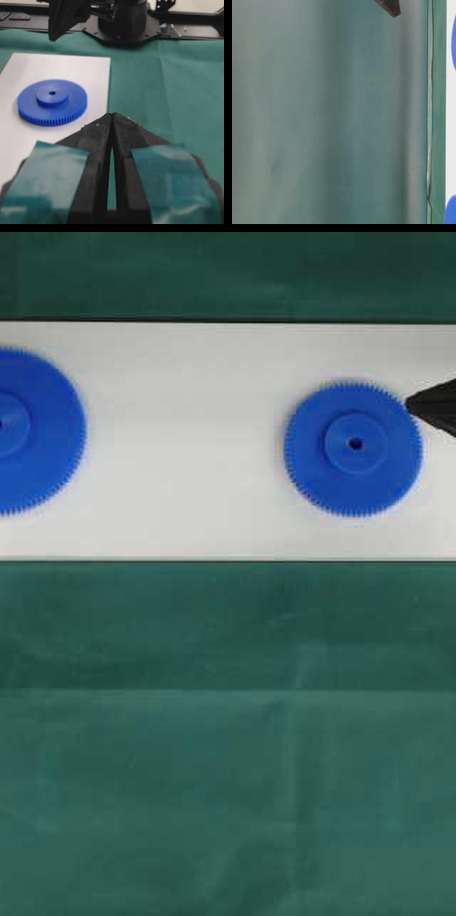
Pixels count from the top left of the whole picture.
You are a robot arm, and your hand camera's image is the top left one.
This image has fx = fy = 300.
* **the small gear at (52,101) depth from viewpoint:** 48.1 cm
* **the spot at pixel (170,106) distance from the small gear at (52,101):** 20.5 cm
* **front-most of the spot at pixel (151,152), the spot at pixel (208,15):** the spot at pixel (151,152)
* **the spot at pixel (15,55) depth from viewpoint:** 64.8 cm
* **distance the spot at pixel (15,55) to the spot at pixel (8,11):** 30.7 cm
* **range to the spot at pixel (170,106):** 52.6 cm
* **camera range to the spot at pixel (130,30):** 71.2 cm
